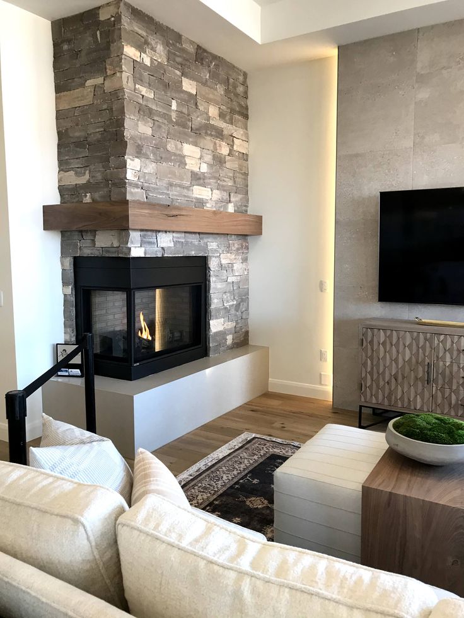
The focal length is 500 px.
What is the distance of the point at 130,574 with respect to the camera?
2.89 feet

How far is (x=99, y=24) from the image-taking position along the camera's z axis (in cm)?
323

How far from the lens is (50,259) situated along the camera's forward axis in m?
3.55

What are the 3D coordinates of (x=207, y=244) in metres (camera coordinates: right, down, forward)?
(-0.20, -0.52, 4.08)

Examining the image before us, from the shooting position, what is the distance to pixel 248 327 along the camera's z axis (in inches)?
187

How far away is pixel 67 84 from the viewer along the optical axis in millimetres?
3445

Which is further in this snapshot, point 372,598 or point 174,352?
point 174,352

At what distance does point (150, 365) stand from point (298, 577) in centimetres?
292

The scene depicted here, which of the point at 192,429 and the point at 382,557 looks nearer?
the point at 382,557

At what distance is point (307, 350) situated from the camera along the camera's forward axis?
4.43 m

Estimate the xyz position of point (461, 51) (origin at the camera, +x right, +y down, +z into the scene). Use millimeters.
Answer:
(1565, -1761, 3428)

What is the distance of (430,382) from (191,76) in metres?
2.81

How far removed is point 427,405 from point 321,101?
100 inches

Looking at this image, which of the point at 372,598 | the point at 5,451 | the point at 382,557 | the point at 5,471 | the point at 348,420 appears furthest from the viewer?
the point at 348,420

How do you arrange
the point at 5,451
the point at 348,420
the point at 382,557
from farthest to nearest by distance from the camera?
the point at 348,420
the point at 5,451
the point at 382,557

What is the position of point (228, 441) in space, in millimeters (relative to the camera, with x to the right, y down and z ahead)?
(-24, 909, 3430)

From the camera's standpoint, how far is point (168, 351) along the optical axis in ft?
12.7

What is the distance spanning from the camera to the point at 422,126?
3.59 meters

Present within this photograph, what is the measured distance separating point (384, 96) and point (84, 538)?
3700 millimetres

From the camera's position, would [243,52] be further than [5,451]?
Yes

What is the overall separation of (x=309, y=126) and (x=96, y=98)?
5.91 feet

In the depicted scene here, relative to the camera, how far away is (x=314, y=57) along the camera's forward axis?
4.07m

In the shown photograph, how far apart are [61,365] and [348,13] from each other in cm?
301
